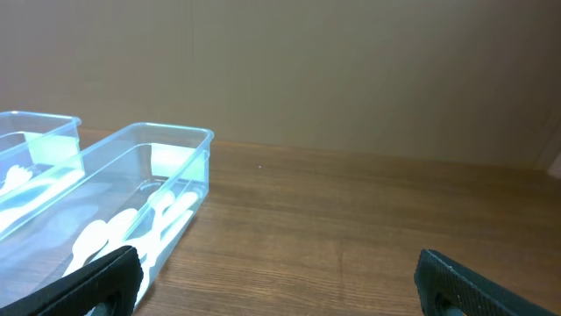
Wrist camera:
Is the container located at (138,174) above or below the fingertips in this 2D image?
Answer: above
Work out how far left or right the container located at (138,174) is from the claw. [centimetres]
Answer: left by 22.3
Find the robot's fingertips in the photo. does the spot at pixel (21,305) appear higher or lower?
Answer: lower
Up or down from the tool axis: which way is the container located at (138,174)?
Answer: down
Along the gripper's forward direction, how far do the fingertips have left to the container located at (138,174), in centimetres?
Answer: 32.4
